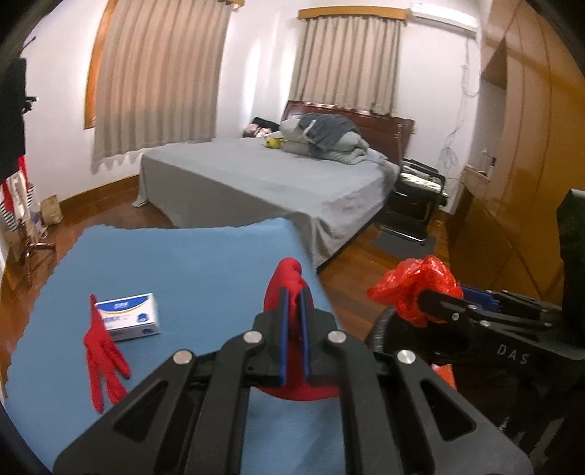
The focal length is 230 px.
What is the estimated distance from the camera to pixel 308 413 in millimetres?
200

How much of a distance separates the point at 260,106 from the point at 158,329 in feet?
11.784

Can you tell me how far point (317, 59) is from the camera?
2.297 meters

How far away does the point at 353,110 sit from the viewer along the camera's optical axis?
2.395 meters

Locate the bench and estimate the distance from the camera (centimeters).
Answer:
(176, 263), 39.3 centimeters

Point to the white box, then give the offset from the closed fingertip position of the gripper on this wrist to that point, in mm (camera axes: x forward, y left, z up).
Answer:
[128, 316], offset (104, 230, -72)

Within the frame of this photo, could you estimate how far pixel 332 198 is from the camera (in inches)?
39.72

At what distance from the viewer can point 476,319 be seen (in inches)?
3.70

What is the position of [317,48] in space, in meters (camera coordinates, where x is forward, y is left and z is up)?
(2.217, -0.309, 2.608)

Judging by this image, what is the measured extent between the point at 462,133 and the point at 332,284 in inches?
91.12

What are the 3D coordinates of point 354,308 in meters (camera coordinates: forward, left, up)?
(1.047, -0.294, -0.340)

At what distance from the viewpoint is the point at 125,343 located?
0.225m

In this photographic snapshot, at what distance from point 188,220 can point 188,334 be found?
4.065 ft

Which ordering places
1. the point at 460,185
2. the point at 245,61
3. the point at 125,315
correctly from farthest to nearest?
the point at 245,61 → the point at 460,185 → the point at 125,315

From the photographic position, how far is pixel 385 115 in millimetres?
2214

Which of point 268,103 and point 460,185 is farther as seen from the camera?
point 268,103

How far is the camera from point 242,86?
2.608m

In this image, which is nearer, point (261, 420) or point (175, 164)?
point (261, 420)

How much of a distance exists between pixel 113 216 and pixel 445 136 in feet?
11.401
